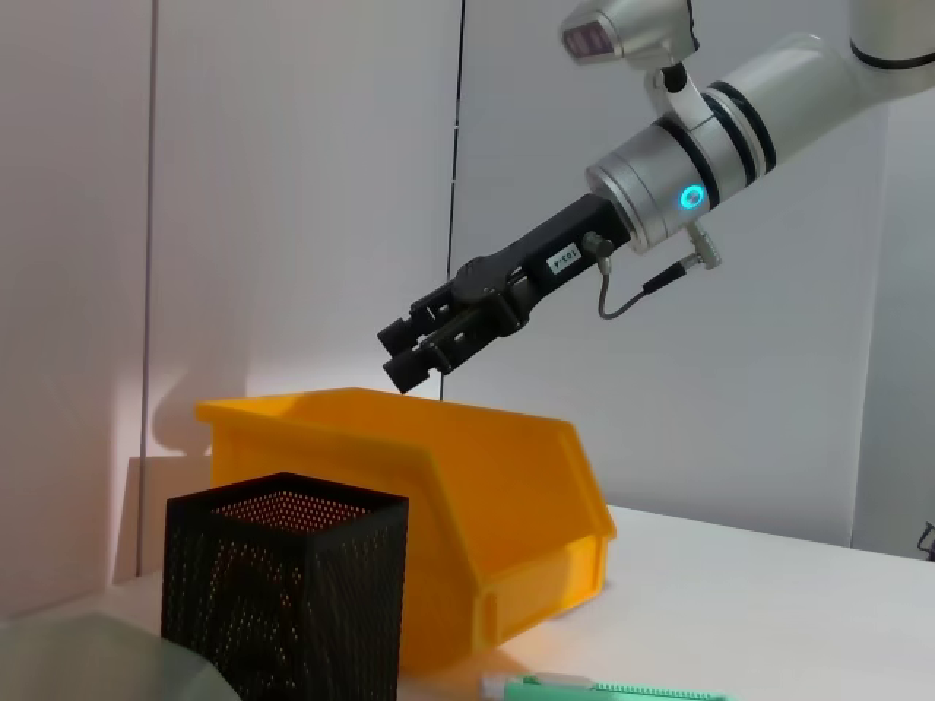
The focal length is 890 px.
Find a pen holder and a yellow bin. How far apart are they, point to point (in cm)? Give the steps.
Pen holder: at (287, 562), depth ≈ 32.7 cm
Yellow bin: at (512, 526), depth ≈ 54.9 cm
Gap in the image plane ≈ 10.1 cm
Depth gap = 54.9 − 32.7 = 22.2 cm
Distance = √(gap in the image plane² + depth gap²) = √(10.1² + 22.2²) = 24.4 cm
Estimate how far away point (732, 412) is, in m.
0.82
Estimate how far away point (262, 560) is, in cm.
33.3
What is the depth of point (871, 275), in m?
0.77
